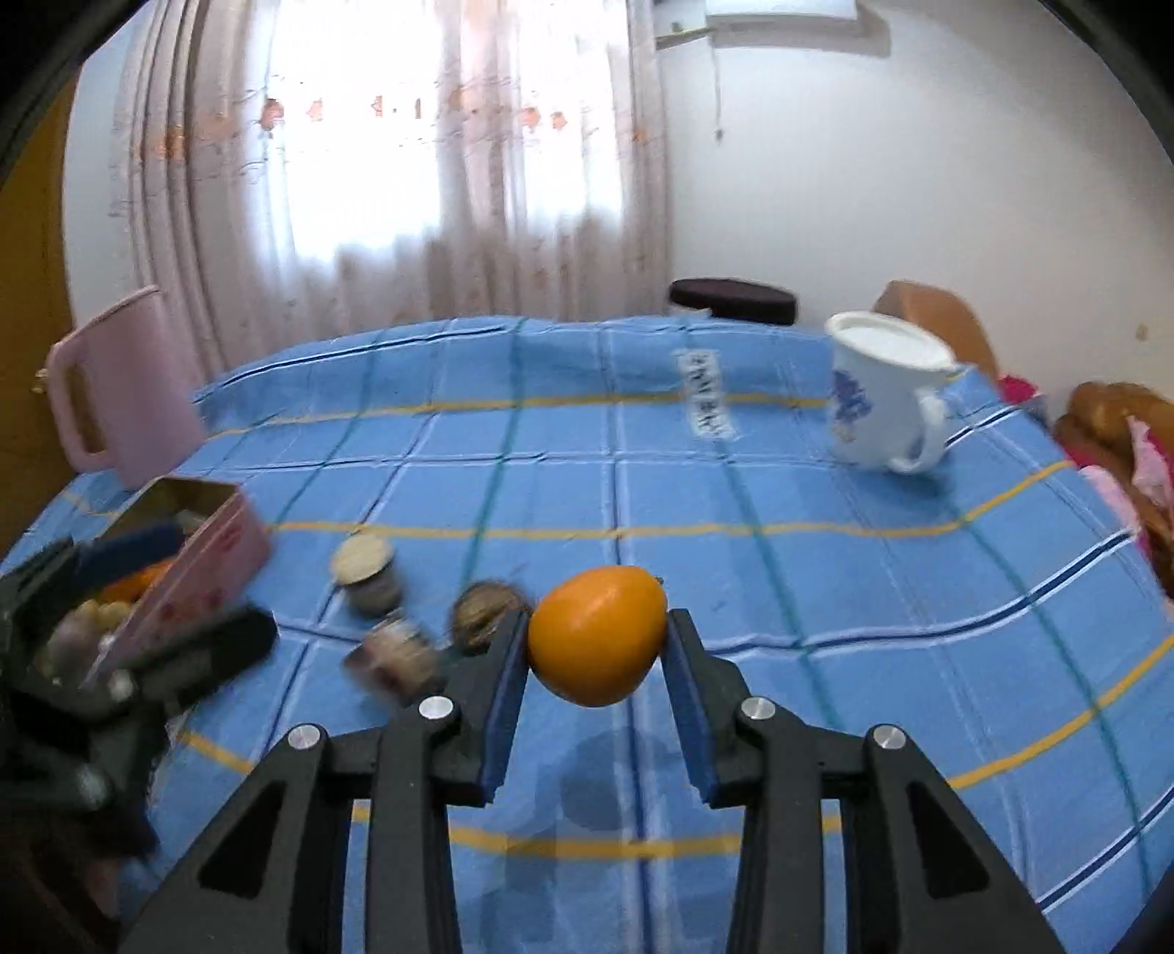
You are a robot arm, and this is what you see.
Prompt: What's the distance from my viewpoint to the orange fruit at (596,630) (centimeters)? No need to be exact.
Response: That's 10 centimeters.

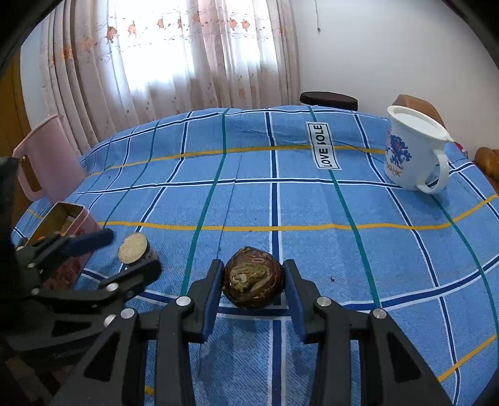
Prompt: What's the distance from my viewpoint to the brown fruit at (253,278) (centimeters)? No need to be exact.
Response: That's 10 centimeters.

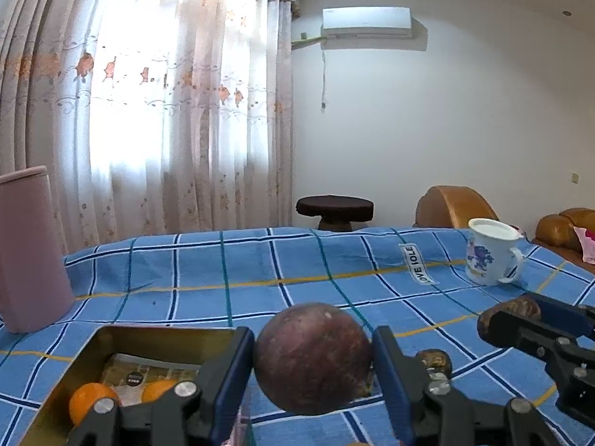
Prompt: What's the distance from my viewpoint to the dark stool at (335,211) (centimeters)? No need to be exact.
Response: That's 210 centimeters.

